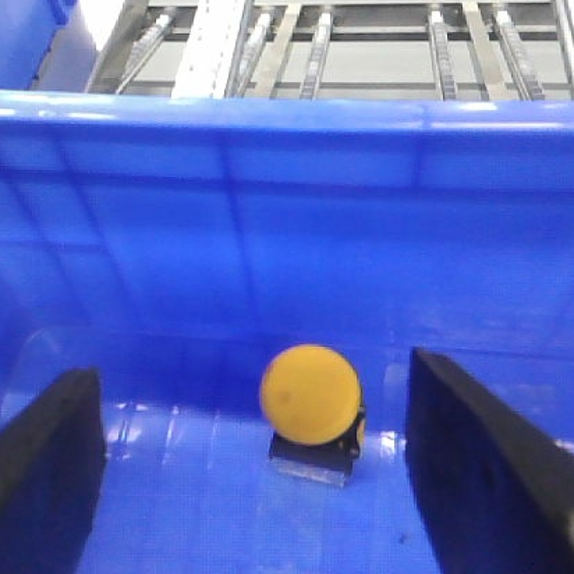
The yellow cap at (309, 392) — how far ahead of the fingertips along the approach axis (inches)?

5.0 inches

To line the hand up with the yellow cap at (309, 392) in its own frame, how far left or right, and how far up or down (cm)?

Right: 2.3 centimetres, down: 8.2 centimetres

